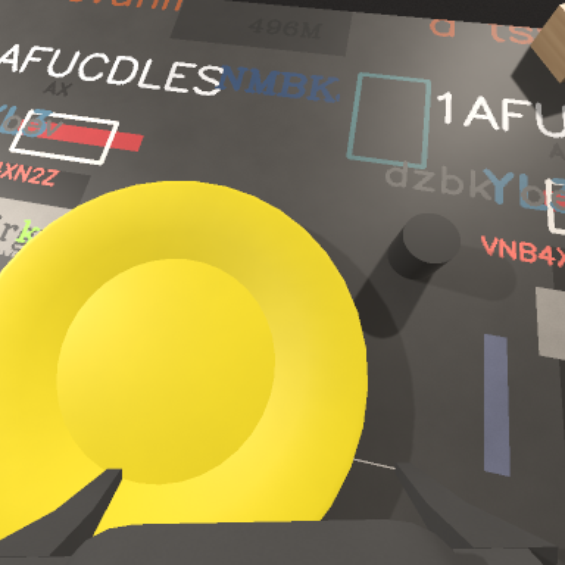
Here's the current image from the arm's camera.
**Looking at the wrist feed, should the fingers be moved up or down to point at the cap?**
up

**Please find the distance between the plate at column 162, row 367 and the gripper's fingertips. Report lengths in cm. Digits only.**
9.0

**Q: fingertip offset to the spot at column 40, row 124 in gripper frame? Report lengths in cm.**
16.7 to the left, 18.3 up, 15.2 forward

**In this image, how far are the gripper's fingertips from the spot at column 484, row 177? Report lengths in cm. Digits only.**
23.6

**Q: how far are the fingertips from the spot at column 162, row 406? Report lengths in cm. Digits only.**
8.0

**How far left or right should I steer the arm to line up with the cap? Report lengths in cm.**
9.3 to the right

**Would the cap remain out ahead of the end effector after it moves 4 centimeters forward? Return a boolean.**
True

